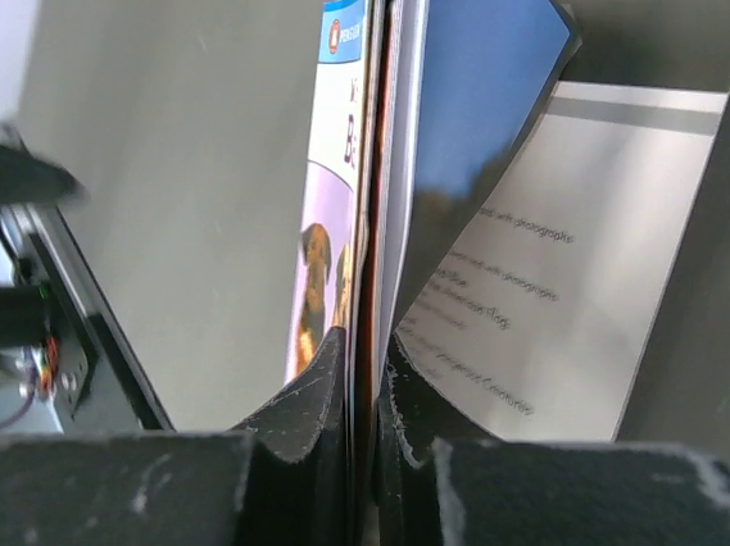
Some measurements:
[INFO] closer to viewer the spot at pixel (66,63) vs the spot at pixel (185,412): spot at pixel (185,412)
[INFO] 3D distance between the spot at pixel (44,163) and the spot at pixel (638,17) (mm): 198
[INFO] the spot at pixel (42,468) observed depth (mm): 33
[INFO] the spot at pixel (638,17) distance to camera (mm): 158
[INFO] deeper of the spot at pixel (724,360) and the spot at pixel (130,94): spot at pixel (130,94)
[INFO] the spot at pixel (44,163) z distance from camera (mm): 164
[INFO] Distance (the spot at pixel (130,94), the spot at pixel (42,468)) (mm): 423
